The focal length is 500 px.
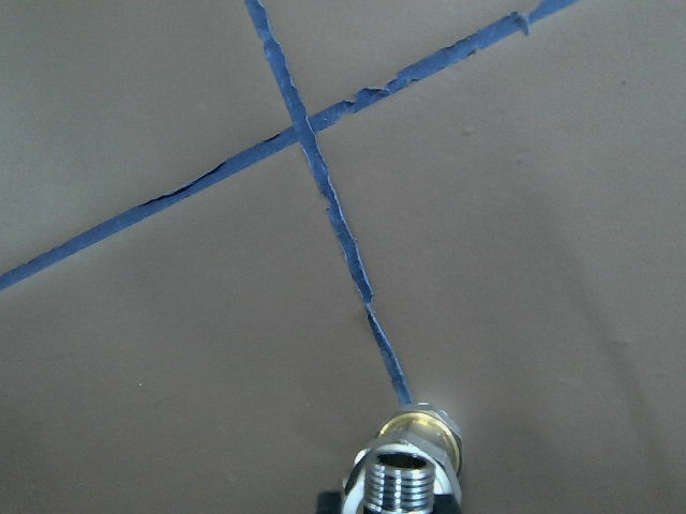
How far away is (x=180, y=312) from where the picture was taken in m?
0.301

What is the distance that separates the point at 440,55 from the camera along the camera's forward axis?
26.1 cm

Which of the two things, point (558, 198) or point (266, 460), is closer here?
point (558, 198)

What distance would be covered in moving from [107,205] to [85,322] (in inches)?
3.07

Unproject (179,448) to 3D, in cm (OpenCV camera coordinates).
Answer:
(-9.9, 11.6, 29.9)

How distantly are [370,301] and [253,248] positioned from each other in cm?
7.6

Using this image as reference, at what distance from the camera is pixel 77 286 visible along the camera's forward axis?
32.3 cm

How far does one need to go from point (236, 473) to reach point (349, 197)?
173 mm

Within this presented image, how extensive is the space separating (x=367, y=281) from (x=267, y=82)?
130 mm

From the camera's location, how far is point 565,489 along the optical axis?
239mm

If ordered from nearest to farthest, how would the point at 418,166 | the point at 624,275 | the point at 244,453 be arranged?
the point at 624,275 → the point at 418,166 → the point at 244,453

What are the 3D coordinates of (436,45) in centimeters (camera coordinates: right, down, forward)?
(4.9, -11.1, 26.2)

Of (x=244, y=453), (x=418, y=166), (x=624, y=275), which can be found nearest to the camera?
(x=624, y=275)

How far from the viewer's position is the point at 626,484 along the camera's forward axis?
0.231 metres

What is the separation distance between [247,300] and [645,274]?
0.207 meters

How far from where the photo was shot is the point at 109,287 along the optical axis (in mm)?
316

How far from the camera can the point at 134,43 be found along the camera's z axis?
12.44 inches

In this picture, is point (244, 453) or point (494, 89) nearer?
point (494, 89)

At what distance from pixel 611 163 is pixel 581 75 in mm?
46

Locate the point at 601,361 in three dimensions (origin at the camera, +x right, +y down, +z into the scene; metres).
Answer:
(0.123, 0.051, 0.236)

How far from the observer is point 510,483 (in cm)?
24.6

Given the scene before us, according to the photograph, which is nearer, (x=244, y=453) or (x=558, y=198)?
(x=558, y=198)

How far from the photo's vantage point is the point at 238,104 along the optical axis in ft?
0.963
